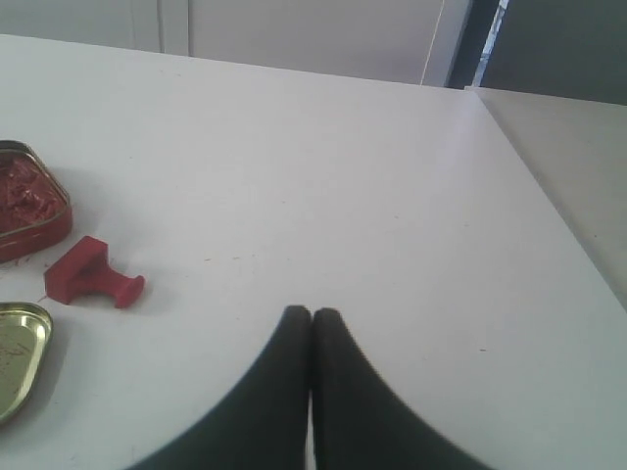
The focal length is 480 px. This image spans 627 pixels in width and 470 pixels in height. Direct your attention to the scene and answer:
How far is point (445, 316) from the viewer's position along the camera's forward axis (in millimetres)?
348

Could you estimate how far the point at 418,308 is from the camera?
1.152 feet

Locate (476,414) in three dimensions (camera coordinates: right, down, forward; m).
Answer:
(0.097, 0.119, 0.289)

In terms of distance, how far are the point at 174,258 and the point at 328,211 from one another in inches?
5.54

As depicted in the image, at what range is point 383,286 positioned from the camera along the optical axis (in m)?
0.365

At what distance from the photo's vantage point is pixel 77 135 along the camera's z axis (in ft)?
1.596

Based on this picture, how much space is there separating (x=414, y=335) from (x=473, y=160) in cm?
27.5

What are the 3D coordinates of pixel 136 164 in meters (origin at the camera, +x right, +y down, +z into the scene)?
(-0.165, -0.046, 0.457)

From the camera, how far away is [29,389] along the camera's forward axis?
10.54 inches

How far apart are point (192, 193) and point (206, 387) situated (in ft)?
0.643

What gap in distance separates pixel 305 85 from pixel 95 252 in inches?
15.91

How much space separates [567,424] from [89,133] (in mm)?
475

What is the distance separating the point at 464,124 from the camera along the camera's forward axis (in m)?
0.609

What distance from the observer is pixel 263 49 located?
3.202 feet

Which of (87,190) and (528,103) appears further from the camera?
(528,103)

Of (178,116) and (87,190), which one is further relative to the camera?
(178,116)

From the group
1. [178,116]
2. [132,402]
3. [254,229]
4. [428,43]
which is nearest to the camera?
[132,402]

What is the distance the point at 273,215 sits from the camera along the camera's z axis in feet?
1.377

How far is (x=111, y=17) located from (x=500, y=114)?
746 mm

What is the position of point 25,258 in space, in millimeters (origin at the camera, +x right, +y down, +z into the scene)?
(-204, 32, 348)

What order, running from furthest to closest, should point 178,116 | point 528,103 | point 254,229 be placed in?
1. point 528,103
2. point 178,116
3. point 254,229

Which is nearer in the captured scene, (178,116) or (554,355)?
(554,355)

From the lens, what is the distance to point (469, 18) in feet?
2.918
